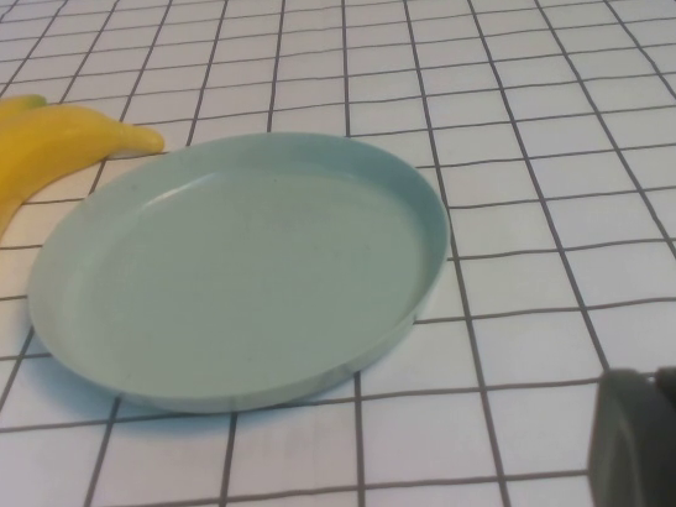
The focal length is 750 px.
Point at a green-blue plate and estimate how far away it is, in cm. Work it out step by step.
Pixel: (241, 266)
Endpoints: (28, 303), (448, 243)
Apparent span = sqrt((448 - 28)^2 + (303 - 243)^2) = 424 px
Actual span ≈ 18.6 cm
Distance = focal length * actual span / apparent span = 750 * 18.6 / 424 = 32.9 cm
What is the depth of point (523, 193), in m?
0.388
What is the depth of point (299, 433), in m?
0.287
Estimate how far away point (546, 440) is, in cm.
27.4
